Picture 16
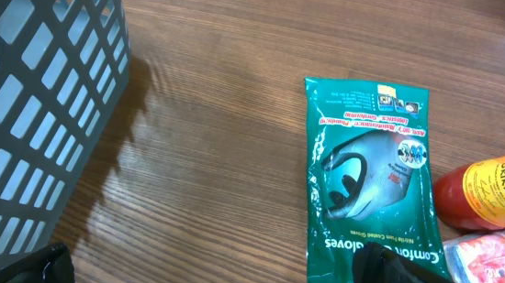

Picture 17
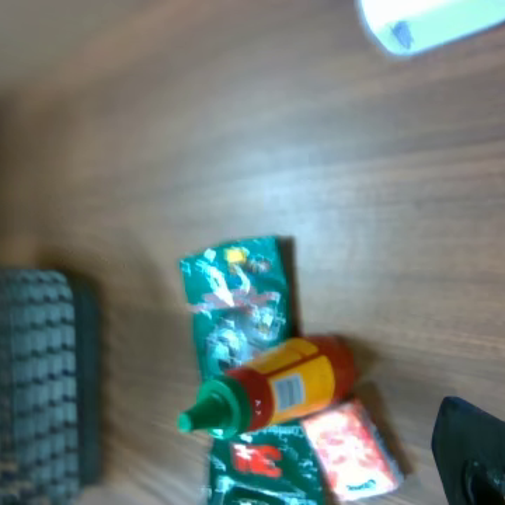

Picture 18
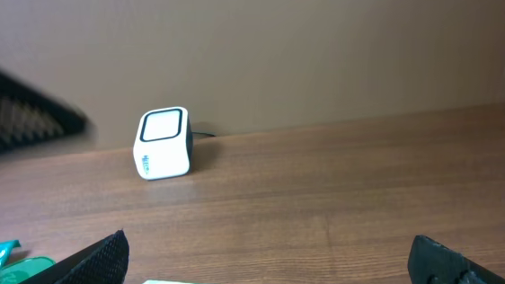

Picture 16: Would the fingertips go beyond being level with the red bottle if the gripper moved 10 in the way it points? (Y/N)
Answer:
Y.
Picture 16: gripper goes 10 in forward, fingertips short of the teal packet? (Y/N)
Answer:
N.
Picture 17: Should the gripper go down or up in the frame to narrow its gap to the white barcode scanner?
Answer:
up
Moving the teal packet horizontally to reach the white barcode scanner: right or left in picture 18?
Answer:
right
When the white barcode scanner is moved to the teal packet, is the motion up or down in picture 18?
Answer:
down
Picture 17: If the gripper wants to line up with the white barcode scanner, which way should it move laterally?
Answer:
right
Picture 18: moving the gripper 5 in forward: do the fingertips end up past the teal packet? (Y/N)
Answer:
N.
